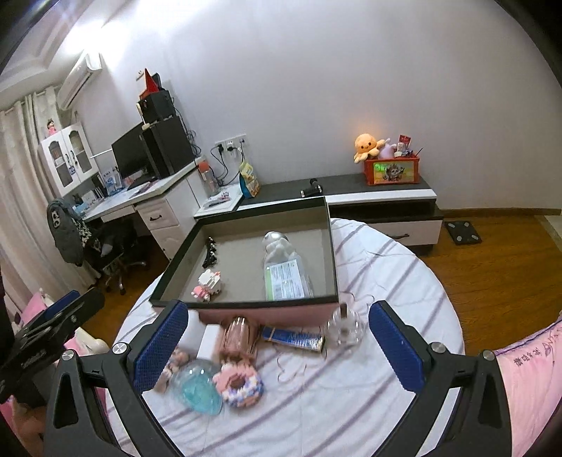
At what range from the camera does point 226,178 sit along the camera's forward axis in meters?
1.550

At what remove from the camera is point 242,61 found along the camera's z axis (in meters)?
0.996

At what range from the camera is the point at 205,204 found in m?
1.344

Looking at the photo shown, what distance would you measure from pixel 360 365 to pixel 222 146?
1520 mm

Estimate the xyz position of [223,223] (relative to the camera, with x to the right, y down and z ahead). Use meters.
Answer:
(-0.117, -0.040, 0.462)

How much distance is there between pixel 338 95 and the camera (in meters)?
1.048

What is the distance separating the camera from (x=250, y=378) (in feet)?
0.668

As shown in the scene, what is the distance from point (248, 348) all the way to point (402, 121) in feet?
4.744

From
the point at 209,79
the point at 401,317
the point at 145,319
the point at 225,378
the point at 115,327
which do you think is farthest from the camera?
the point at 115,327

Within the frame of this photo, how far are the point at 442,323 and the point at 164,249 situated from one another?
1562 mm

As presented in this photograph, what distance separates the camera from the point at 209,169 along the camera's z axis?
142.7 cm

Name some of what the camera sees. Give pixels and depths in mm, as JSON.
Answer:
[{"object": "cloth", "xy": [369, 387], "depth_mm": 176}, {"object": "pink-walled tray", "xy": [267, 313], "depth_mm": 249}]

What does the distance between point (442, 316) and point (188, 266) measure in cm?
43.5

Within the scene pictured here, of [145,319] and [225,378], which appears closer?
[225,378]

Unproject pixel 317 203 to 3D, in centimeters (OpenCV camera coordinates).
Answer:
(7.8, -7.3, 40.7)

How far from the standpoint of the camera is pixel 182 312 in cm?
10.1

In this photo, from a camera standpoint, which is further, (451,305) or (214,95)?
(214,95)

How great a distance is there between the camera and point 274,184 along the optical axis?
1499 millimetres
